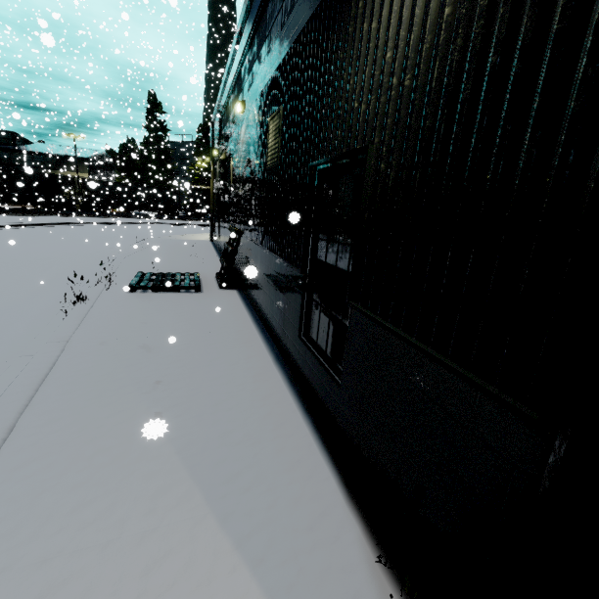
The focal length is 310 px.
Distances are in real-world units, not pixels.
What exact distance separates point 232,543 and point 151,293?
7.74 m

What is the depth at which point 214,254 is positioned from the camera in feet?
54.5

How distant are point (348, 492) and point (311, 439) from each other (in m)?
0.76

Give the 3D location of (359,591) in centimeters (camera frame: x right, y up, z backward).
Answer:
(43, -210, -228)

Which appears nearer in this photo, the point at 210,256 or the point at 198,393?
the point at 198,393

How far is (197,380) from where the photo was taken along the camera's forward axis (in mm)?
4772

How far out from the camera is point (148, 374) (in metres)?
4.81

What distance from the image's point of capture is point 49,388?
4.29 m

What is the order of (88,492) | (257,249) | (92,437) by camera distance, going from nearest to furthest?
1. (88,492)
2. (92,437)
3. (257,249)

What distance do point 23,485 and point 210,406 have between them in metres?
1.90

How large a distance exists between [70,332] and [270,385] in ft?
13.5

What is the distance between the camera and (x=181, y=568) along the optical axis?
2.34 meters

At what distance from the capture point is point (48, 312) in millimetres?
7609

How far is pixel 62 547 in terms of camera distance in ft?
7.87

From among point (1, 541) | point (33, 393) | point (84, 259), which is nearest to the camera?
point (1, 541)

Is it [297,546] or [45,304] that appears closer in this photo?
[297,546]

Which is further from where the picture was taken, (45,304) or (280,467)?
(45,304)

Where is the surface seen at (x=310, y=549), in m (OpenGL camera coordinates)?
(0.09, -2.01, -2.55)

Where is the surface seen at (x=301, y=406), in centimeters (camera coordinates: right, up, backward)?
(3, -148, -436)

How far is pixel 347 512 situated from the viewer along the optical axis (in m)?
2.88

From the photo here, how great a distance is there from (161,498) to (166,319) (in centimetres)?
478

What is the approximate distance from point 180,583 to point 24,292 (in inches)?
393

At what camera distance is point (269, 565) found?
7.87 ft
